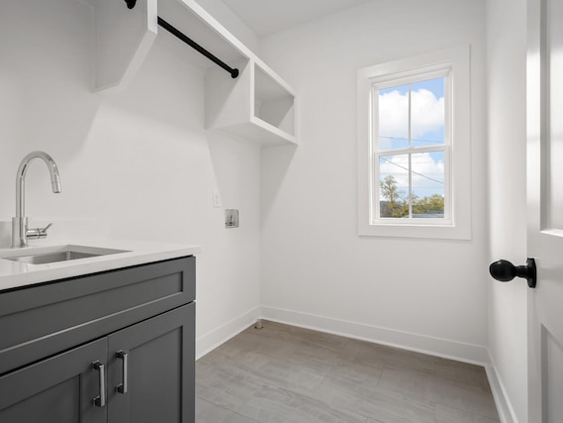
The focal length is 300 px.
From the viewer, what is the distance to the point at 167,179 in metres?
1.90

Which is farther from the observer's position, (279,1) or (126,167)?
(279,1)

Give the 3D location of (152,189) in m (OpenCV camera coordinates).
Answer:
(-0.79, -0.13, 1.80)

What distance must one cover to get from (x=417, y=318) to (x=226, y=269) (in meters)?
1.50

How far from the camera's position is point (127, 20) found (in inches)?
52.5

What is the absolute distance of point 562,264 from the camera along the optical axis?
0.52m

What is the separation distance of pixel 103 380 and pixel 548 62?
1.28 meters

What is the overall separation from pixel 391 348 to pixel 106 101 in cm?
249

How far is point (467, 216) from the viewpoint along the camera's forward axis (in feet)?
6.92

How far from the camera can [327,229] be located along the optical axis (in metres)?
2.58

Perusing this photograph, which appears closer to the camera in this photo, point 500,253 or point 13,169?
point 13,169

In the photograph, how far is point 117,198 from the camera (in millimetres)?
1592

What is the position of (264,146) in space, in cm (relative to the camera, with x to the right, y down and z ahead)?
(-16, -62, 282)

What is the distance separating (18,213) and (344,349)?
2.14 metres

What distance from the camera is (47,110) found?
4.25 ft

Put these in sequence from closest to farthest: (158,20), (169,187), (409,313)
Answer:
(158,20) < (169,187) < (409,313)

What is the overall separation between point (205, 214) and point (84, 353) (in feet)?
4.79

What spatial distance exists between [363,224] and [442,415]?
4.23ft

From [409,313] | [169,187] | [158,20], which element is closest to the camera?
[158,20]

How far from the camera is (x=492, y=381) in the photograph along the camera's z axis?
5.93 feet

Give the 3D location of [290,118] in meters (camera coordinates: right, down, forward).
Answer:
(0.08, -0.84, 2.71)

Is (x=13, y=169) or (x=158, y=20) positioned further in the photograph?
(x=158, y=20)

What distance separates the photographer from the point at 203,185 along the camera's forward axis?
7.18 feet
